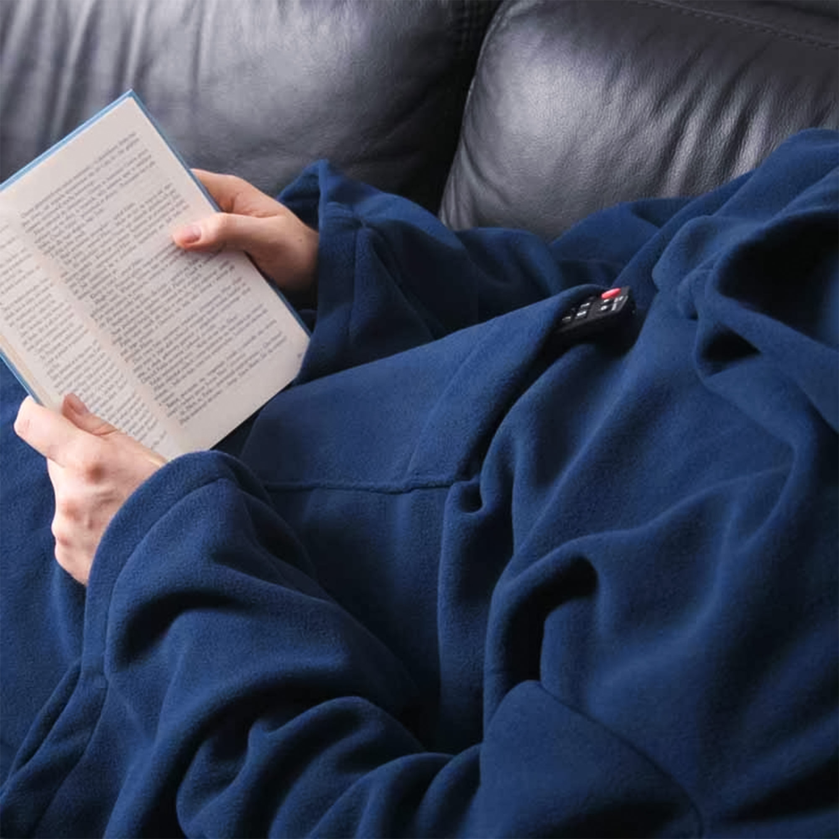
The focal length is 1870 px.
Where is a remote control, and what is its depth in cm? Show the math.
Location: (597, 314)
Opposite edges: (557, 334), (631, 297)
Apparent size = sqrt((631 - 557)^2 + (334 - 297)^2) = 83 px
Actual size: about 5.5 cm
Distance from the camera = focal length * actual size / apparent size = 1870 * 5.5 / 83 = 123.9 cm
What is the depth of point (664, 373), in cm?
115.1
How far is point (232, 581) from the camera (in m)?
1.157
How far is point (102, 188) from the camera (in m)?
1.323
